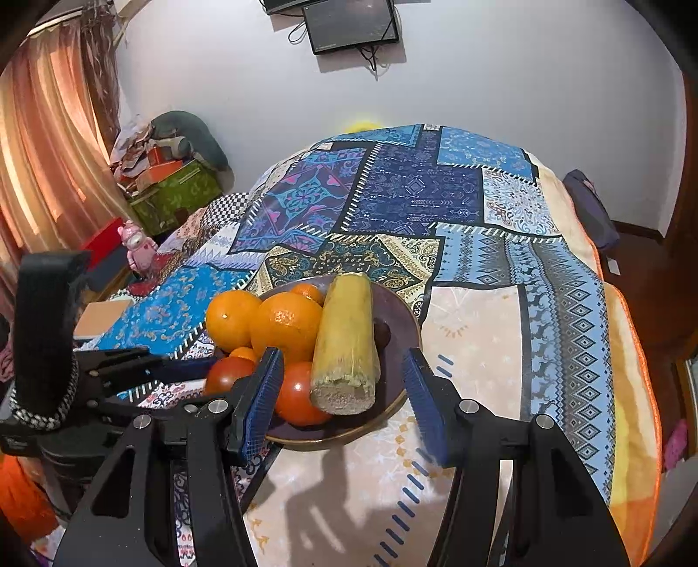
Let me know the depth of the spot at (384, 322).
24.3 centimeters

What's the distance from my viewpoint to the spot at (337, 385)?
13.9 centimeters

How far apart, point to point, are the spot at (500, 332) and the spot at (542, 294)?
5.5 centimeters

How far is the spot at (529, 391) from where the picture was taken?
14.6 centimeters

distance from camera to the spot at (500, 332)?
18.9 centimeters

